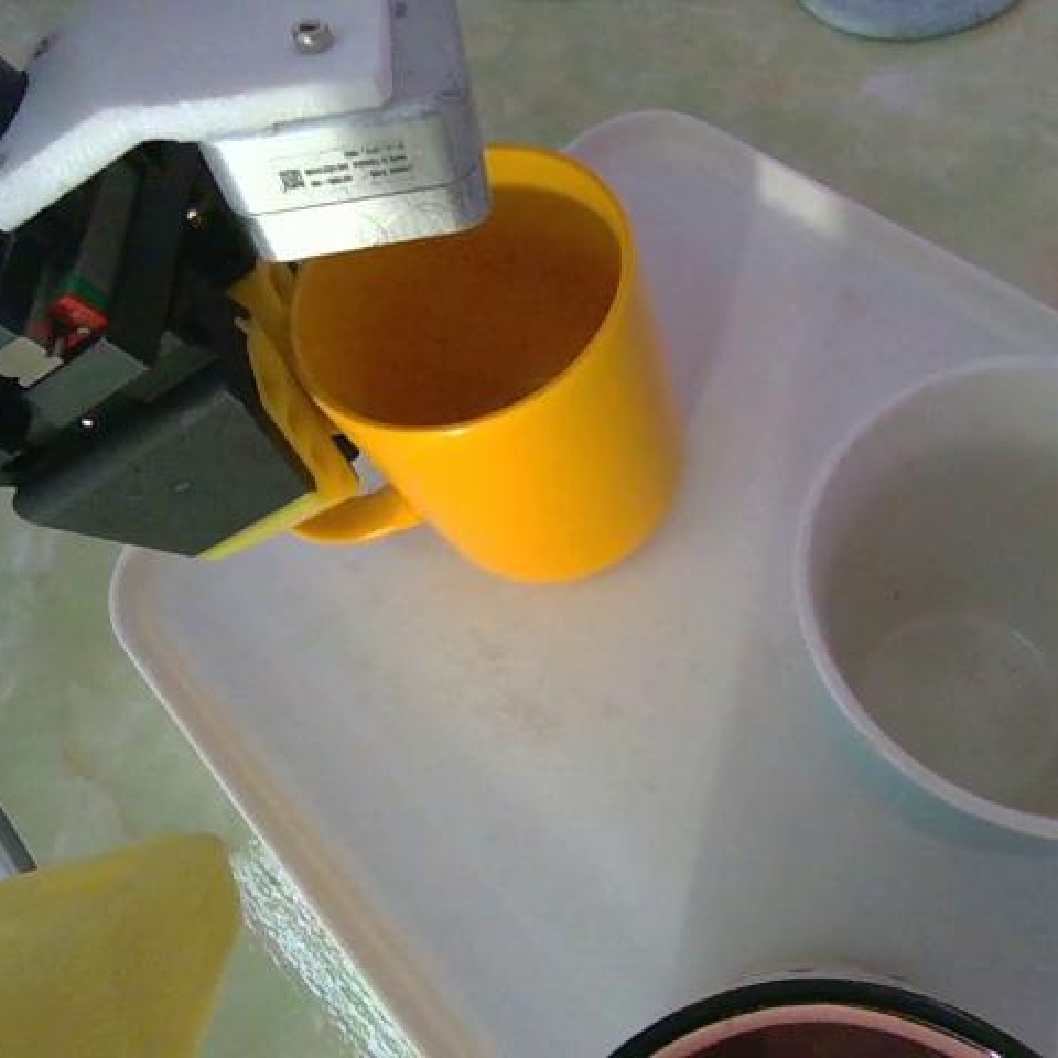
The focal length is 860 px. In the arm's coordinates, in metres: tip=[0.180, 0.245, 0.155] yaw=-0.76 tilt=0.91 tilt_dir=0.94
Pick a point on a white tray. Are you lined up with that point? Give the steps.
White tray: pixel (486, 772)
Where the gripper would land, going straight down: (755, 919)
Gap right in the image ≈ -0.073 m
Gap up in the image ≈ 0.040 m
Image right, in the arm's axes = (cos(yaw), sin(yaw)) = (cos(-0.76), sin(-0.76)) = (0.725, -0.689)
Image up, in the arm's axes = (-sin(yaw), cos(yaw)) = (0.689, 0.725)
Move = gap right · image right + gap up · image up = -0.073 · (0.725, -0.689) + 0.040 · (0.689, 0.725) = (-0.025, 0.079) m
New position = tip + move = (0.180, 0.245) + (-0.025, 0.079) = (0.155, 0.324) m
Length of the move = √((-0.025)² + 0.079²) = 0.083 m
Lined up (within 0.02 m)? 0.083 ≥ 0.02, so no
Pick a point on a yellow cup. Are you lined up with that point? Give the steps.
Yellow cup: pixel (486, 375)
Where the gripper would land, going straight down: (755, 919)
Gap right in the image ≈ -0.070 m
Gap up in the image ≈ 0.157 m
Image right, in the arm's axes = (cos(yaw), sin(yaw)) = (cos(-0.76), sin(-0.76)) = (0.725, -0.689)
Image up, in the arm's axes = (-sin(yaw), cos(yaw)) = (0.689, 0.725)
Move = gap right · image right + gap up · image up = -0.070 · (0.725, -0.689) + 0.157 · (0.689, 0.725) = (0.057, 0.162) m
New position = tip + move = (0.180, 0.245) + (0.057, 0.162) = (0.237, 0.407) m
Length of the move = √(0.057² + 0.162²) = 0.172 m
Lined up (within 0.02 m)? 0.172 ≥ 0.02, so no
